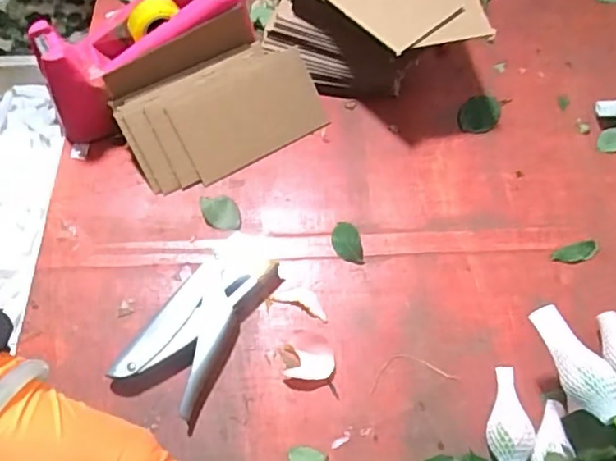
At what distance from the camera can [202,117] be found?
1.743 feet

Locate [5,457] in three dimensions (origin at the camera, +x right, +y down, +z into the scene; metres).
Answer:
(-0.136, 0.102, 0.263)

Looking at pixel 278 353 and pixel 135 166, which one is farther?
pixel 135 166

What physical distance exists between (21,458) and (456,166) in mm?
422

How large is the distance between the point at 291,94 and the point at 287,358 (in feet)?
0.823

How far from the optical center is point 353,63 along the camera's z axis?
558mm

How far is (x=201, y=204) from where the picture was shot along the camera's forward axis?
52.9 cm

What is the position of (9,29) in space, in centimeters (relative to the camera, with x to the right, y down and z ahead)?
(-84.2, -56.6, 165.0)

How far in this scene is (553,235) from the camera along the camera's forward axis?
517 millimetres

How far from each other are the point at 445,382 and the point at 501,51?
35.1 cm

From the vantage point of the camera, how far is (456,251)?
20.22 inches

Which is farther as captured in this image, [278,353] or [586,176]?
[586,176]

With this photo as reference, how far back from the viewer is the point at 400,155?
1.817 ft

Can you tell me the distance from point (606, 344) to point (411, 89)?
29.2cm

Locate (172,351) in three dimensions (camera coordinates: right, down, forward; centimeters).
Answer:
(-10.7, 9.6, 46.3)

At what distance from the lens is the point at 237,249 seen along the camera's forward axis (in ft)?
1.658

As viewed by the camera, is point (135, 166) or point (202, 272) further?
point (135, 166)

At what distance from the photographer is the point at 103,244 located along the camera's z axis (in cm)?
52.1

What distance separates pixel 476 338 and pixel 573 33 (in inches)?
13.99

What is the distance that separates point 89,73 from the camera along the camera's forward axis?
0.508 meters

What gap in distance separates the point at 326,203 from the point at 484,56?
23.9 centimetres
